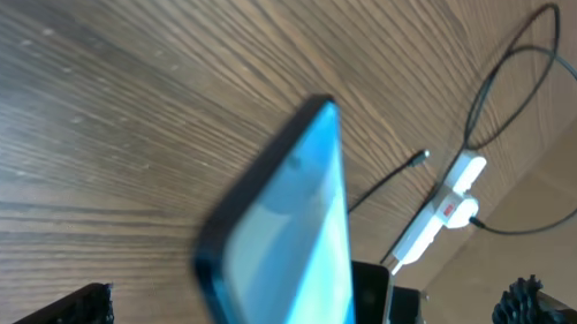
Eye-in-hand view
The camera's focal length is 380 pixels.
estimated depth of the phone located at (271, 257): 9 cm
